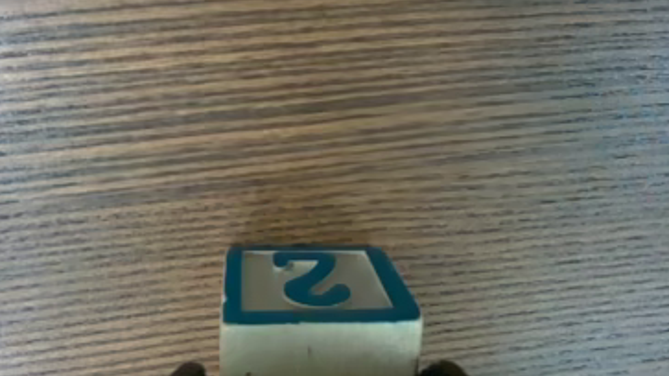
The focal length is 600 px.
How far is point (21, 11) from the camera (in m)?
0.098
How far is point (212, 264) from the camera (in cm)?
11.3
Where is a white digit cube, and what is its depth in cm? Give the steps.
Location: (319, 327)
Edge pixels: (222, 373), (415, 373)
Size in the image = 415 − 222 = 193 px
Physical size ≈ 2.8 cm
Distance from the camera = focal length × physical size / size in the image = 600 × 2.8 / 193 = 8.7 cm
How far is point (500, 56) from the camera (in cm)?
10.9
